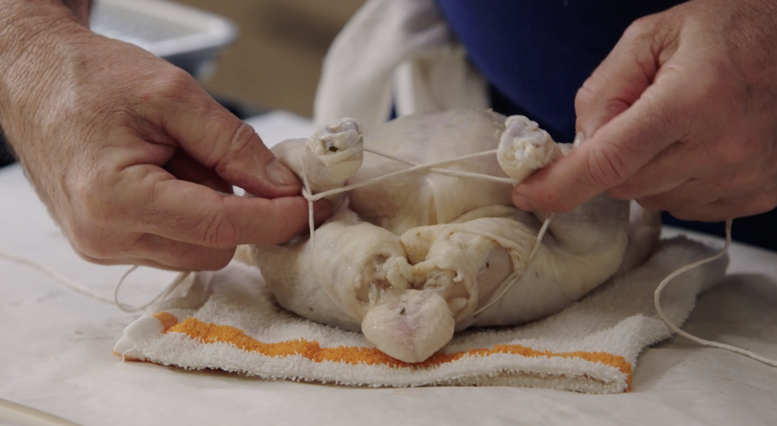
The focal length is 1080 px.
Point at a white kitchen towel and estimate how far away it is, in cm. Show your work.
Location: (469, 358)
Edge pixels: (114, 349), (683, 321)
Size in pixels = √((683 − 114)² + (349 − 321)²) = 570 px
Actual size ≈ 25.0 cm
Depth = focal length × actual size / size in pixels = 1080 × 25.0 / 570 = 47.4 cm
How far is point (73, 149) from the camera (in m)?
0.491
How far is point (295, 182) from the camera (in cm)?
51.6
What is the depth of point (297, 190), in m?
0.515
